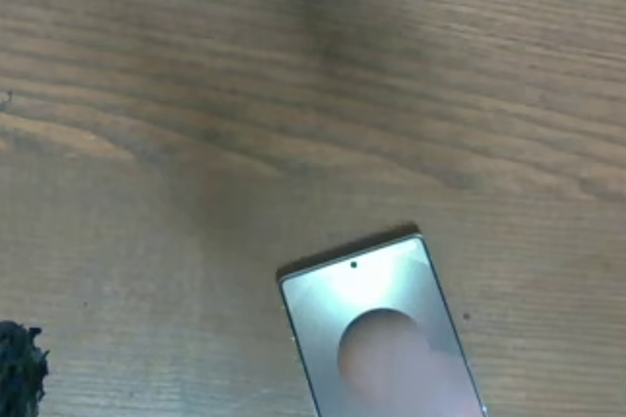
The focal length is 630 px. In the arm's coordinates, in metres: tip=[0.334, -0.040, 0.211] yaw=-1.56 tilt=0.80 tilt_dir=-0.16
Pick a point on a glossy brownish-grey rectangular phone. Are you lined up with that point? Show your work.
Glossy brownish-grey rectangular phone: pixel (402, 410)
Going straight down, the gripper lands at: (262, 358)
Gap right in the picture ≈ 0.066 m
Gap up in the picture ≈ -0.023 m
Picture right, in the arm's axes = (cos(yaw), sin(yaw)) = (cos(-1.56), sin(-1.56)) = (0.011, -1.000)
Picture up, in the arm's axes = (-sin(yaw), cos(yaw)) = (1.000, 0.011)
Move = gap right × picture right + gap up × picture up = 0.066 × (0.011, -1.000) + (-0.023) × (1.000, 0.011) = (-0.022, -0.066) m
Target = tip + move = (0.334, -0.040) + (-0.022, -0.066) = (0.312, -0.106) m
Distance to move = √((-0.022)² + (-0.066)²) = 0.070 m
Lined up (within 0.02 m)? 0.070 ≥ 0.02, so no
